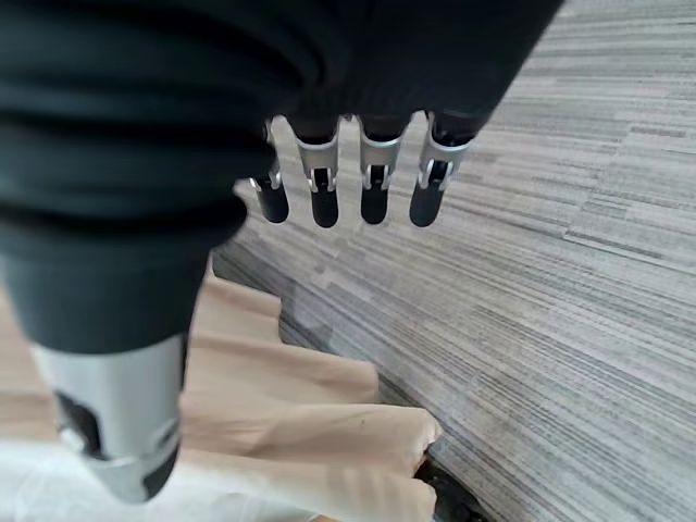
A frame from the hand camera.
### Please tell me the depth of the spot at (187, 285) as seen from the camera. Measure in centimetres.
Looks like 6.3 centimetres.

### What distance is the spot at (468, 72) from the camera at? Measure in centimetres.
Depth: 6.7 centimetres.

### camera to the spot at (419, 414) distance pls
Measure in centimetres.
About 50.9 centimetres.

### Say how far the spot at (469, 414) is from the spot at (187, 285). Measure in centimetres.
About 61.5 centimetres.

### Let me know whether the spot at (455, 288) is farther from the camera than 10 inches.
Yes.

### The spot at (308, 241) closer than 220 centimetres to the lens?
Yes.

